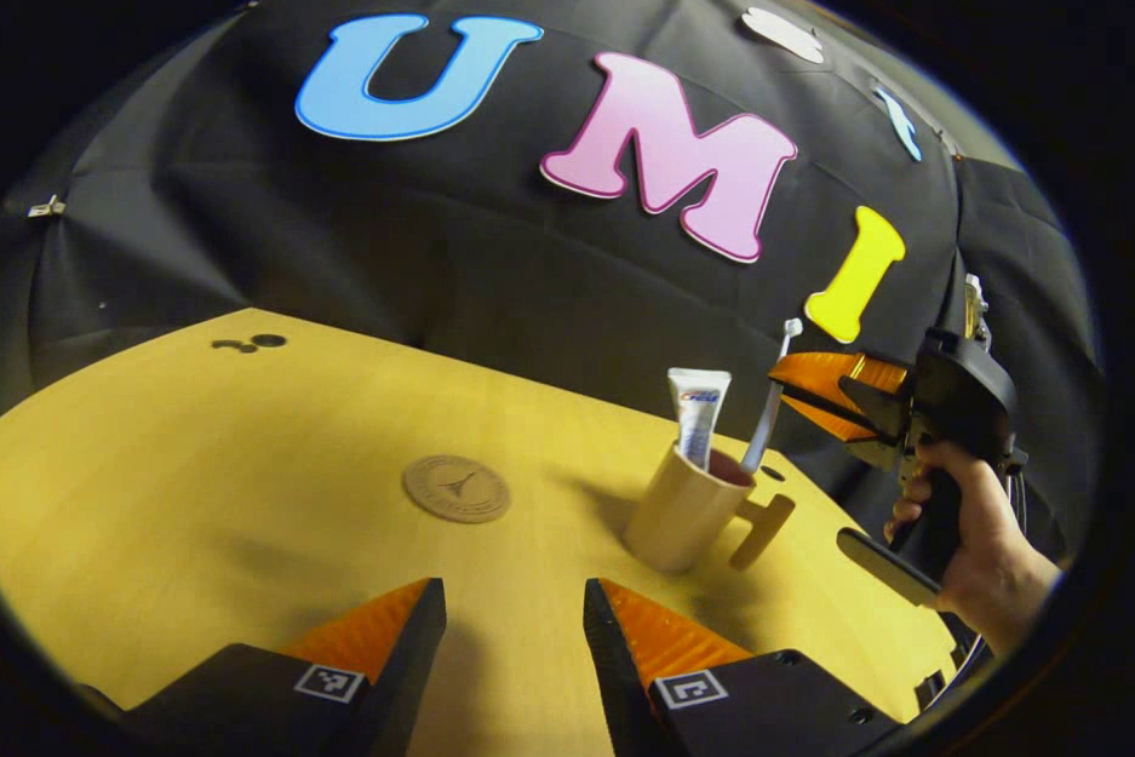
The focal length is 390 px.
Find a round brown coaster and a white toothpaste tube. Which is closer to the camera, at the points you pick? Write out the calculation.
Round brown coaster: pixel (456, 488), depth ≈ 30.9 cm
White toothpaste tube: pixel (697, 409), depth ≈ 27.9 cm
Depths: 27.9 < 30.9
Closer: white toothpaste tube
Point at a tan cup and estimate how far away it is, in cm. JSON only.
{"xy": [680, 523], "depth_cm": 25.9}
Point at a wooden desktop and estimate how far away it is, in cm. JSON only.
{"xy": [210, 502], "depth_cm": 18.9}
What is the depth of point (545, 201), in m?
0.449
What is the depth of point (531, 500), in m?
0.329
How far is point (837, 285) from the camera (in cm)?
48.6
